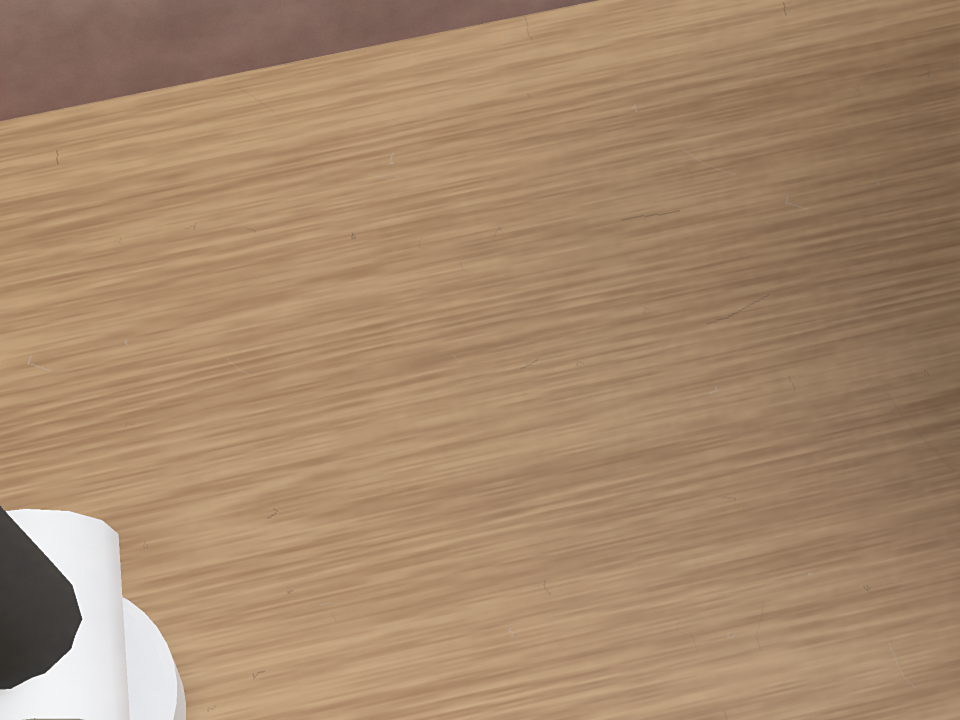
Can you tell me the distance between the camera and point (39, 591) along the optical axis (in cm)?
71.5

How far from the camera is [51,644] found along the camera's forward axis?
733mm

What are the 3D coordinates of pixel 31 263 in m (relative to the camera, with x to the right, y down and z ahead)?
(-0.179, -0.038, 0.936)

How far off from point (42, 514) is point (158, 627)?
0.122 metres

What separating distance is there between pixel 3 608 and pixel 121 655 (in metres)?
0.082

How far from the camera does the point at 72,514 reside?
768 millimetres

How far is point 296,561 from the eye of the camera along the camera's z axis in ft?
2.895

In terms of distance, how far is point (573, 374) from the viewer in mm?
914

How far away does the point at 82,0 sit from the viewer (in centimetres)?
107.6

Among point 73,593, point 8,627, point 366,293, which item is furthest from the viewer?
point 366,293

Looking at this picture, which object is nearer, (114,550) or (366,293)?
(114,550)

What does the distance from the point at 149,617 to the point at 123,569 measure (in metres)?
0.022

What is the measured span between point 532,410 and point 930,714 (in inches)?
7.42

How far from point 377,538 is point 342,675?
2.16 inches

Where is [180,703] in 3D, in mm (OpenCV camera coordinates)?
(-107, 123, 839)

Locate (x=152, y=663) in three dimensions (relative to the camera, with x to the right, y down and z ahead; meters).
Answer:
(-0.116, 0.107, 0.830)

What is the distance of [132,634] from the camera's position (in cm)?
83.4

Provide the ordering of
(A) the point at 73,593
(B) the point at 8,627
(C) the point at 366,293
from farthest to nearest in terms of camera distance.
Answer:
(C) the point at 366,293
(A) the point at 73,593
(B) the point at 8,627

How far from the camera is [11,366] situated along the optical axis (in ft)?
3.008

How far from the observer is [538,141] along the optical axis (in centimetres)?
95.8

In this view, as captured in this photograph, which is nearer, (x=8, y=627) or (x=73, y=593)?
(x=8, y=627)

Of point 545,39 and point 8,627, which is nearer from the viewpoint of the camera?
point 8,627

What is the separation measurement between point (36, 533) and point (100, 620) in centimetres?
3.5
